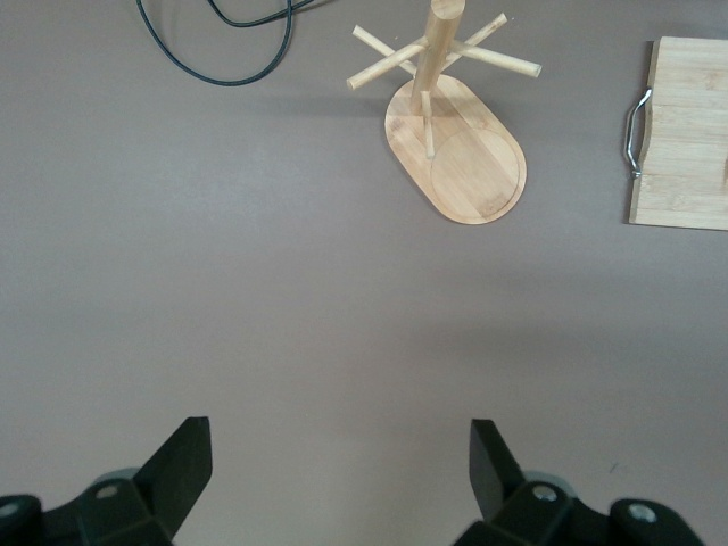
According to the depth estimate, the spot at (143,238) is 631 mm from the camera.
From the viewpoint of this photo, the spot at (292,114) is 605 mm away.
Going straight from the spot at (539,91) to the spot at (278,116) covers 357 mm.
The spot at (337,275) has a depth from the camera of 628 mm.
